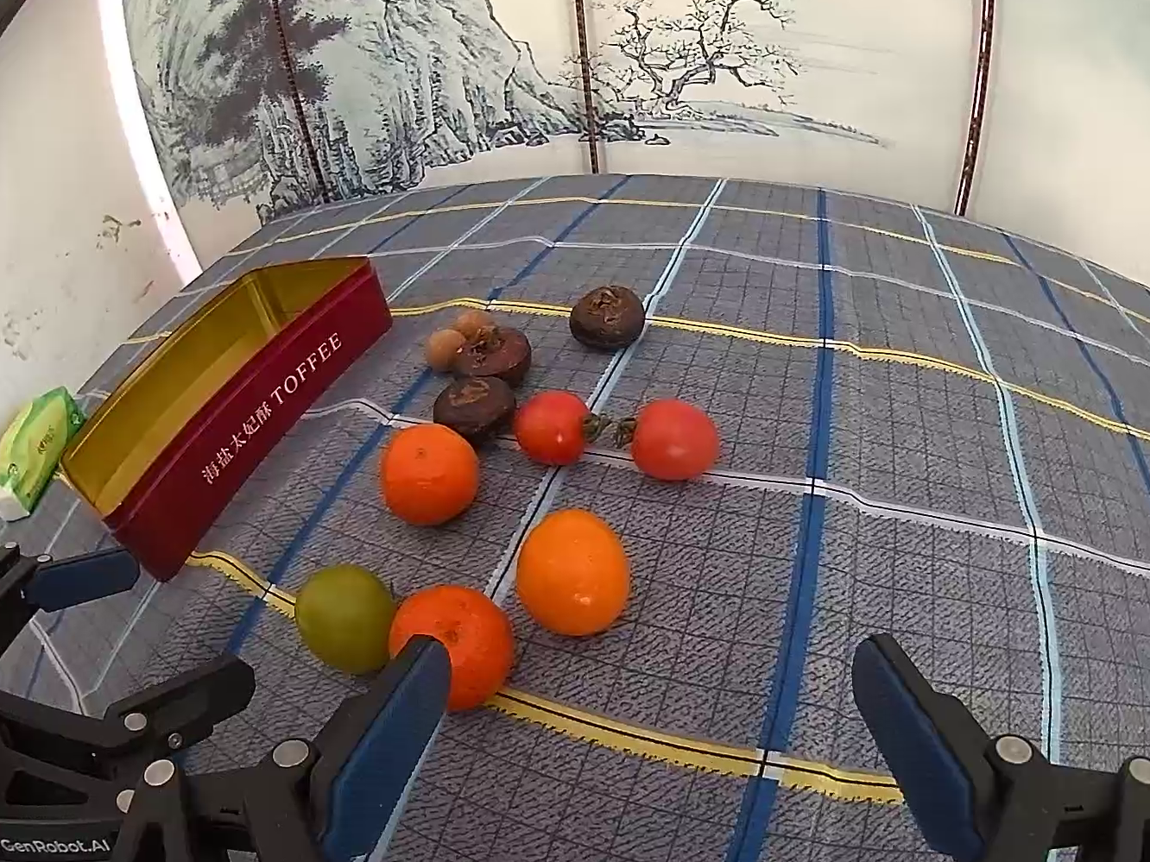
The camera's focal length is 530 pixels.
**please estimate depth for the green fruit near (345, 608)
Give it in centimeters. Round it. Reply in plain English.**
Approximately 15 cm.

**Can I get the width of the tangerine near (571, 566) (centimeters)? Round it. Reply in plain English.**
It's about 4 cm across.

